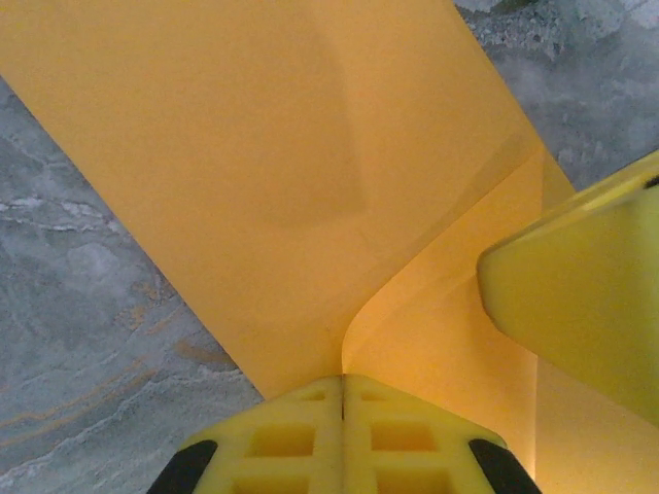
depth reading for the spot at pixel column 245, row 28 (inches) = 4
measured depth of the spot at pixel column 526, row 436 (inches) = 4
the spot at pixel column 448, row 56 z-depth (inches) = 4
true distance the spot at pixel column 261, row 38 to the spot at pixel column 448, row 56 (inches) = 2
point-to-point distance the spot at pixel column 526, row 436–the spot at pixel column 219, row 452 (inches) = 3
